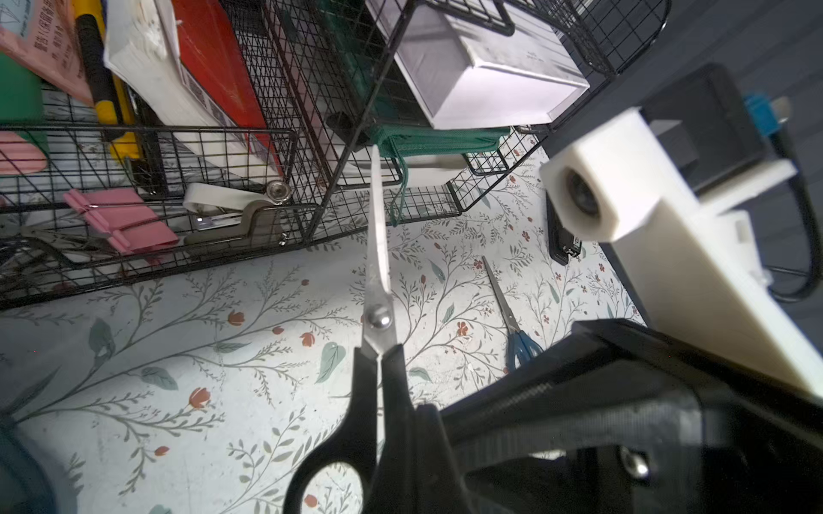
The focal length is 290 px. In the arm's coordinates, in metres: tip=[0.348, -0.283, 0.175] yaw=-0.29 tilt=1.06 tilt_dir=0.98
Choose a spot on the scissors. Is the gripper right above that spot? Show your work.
Scissors: pixel (521, 347)
Where the gripper would land: (312, 426)
Offset right in the picture ≈ 0.228 m
Offset up in the picture ≈ 0.078 m
Picture right, in the arm's axes = (cos(yaw), sin(yaw)) = (cos(-0.29), sin(-0.29)) = (0.958, -0.286)
Picture up, in the arm's axes = (-sin(yaw), cos(yaw)) = (0.286, 0.958)
Move = offset right * picture right + offset up * picture up = 0.228 * (0.958, -0.286) + 0.078 * (0.286, 0.958) = (0.241, 0.010) m
Goal = tip + move = (0.348, -0.283) + (0.241, 0.010) = (0.589, -0.273) m
Distance to move = sqrt(0.241^2 + 0.010^2) = 0.241 m
Lined up (within 0.02 m)? 0.241 >= 0.02, so no
